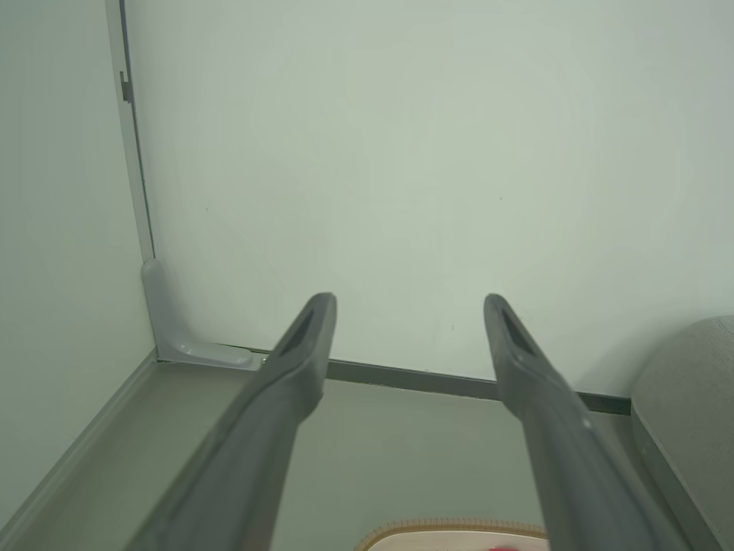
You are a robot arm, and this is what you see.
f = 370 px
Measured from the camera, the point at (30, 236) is 41.8 cm away.
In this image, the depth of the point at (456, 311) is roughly 67.9 cm.
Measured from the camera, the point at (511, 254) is 61.0 cm away.
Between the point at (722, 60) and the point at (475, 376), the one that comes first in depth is the point at (722, 60).
